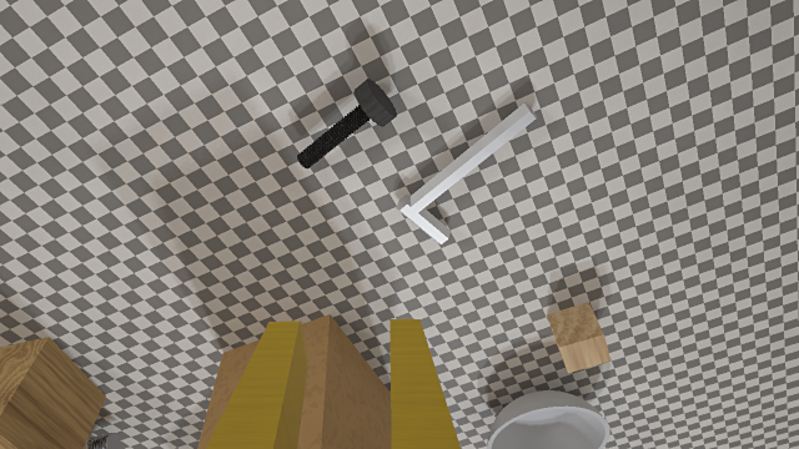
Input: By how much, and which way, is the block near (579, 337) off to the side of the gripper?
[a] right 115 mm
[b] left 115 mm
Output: [a] right 115 mm
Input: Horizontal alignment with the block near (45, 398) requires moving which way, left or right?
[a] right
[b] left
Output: [b] left
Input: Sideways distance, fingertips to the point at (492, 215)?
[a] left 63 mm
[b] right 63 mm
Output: [b] right 63 mm
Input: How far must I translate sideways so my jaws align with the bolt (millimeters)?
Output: right 2 mm
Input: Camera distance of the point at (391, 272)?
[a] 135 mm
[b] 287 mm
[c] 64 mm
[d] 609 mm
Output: [b] 287 mm
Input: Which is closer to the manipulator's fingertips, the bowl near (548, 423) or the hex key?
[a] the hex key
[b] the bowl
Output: [a] the hex key
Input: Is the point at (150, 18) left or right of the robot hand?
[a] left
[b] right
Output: [a] left
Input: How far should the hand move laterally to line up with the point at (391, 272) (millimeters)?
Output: right 11 mm
